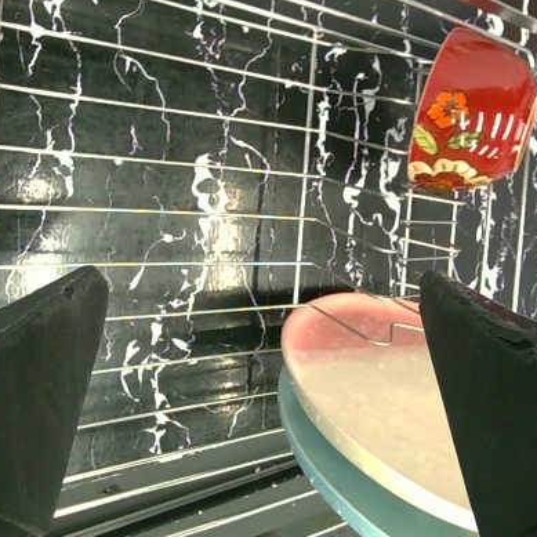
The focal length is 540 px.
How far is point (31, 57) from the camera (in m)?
0.291
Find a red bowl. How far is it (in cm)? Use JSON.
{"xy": [481, 101], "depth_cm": 33.5}
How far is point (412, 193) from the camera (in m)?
0.468
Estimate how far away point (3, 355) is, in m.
0.090
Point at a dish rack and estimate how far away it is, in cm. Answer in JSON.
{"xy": [204, 66], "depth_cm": 34.9}
